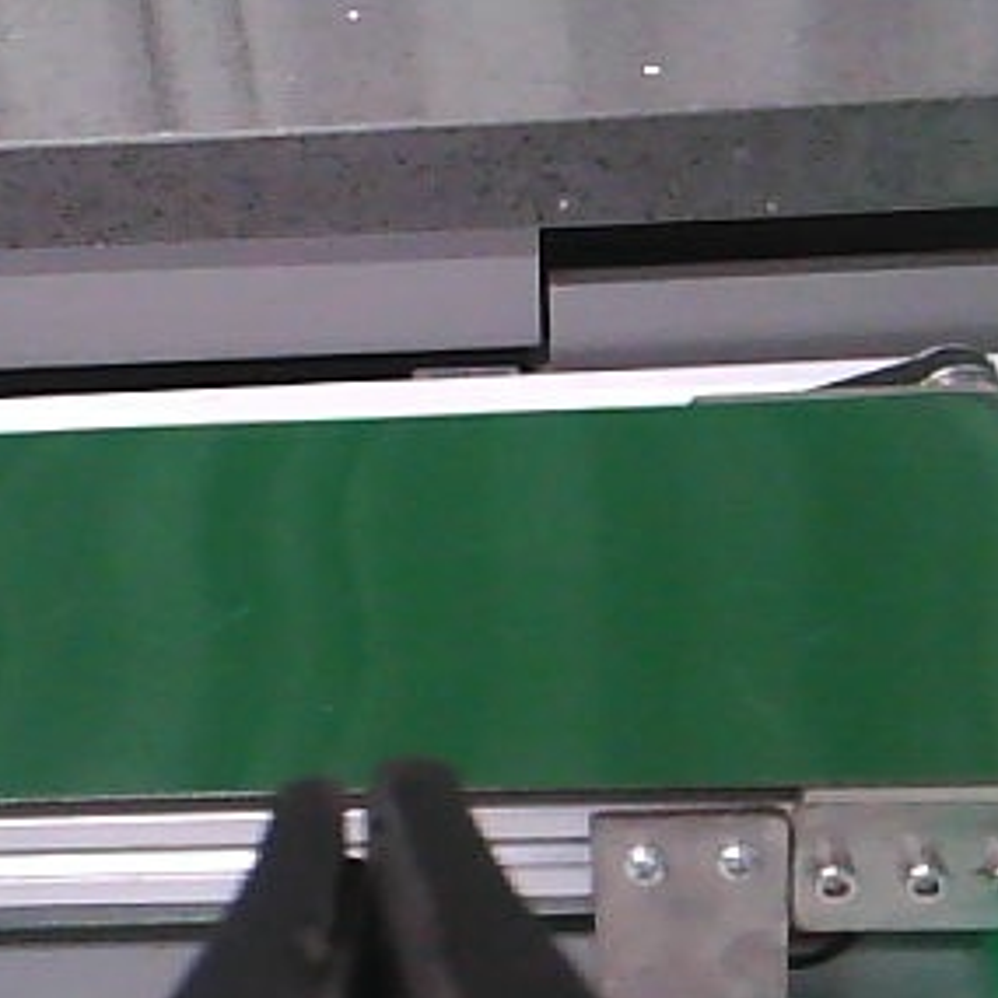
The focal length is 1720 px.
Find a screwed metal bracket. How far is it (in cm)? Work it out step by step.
Pixel: (691, 884)
Opposite edges: (600, 961), (786, 961)
Size in pixels = 786 − 600 = 186 px
Physical size ≈ 3.2 cm
Distance from the camera = focal length × physical size / size in pixels = 1720 × 3.2 / 186 = 29.6 cm
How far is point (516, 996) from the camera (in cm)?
8.4
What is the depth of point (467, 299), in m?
0.616
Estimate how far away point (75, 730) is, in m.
0.326
